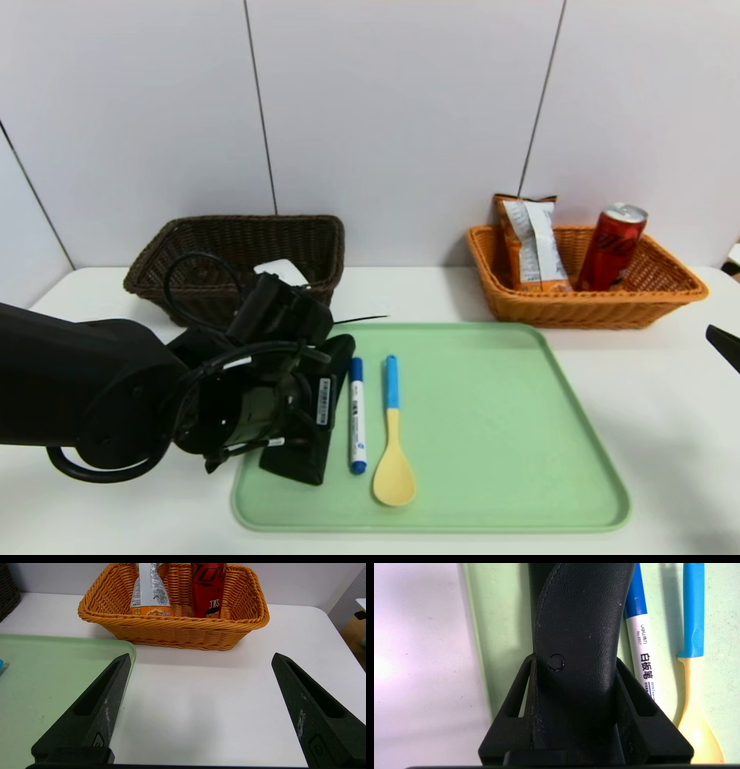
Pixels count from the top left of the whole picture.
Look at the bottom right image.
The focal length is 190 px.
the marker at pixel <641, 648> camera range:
13.7 centimetres
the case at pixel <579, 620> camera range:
9.6 centimetres
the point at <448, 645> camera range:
13.0 centimetres
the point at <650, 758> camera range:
6.1 centimetres
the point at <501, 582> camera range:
13.2 centimetres
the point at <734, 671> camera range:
15.9 centimetres
